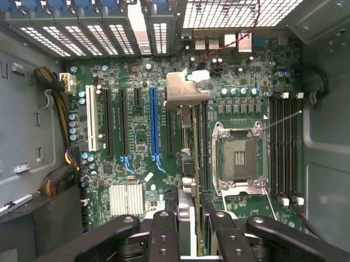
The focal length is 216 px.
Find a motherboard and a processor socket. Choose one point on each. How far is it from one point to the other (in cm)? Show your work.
Motherboard: pixel (142, 136), depth ≈ 29.4 cm
Processor socket: pixel (240, 158), depth ≈ 29.8 cm
Gap across the image ≈ 13.8 cm
Depth gap = 29.8 - 29.4 = 0.4 cm
Distance = √(gap across the image² + depth gap²) = √(13.8² + 0.4²) = 13.8 cm
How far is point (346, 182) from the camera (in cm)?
23.3
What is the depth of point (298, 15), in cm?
22.7
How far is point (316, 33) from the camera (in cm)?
22.6
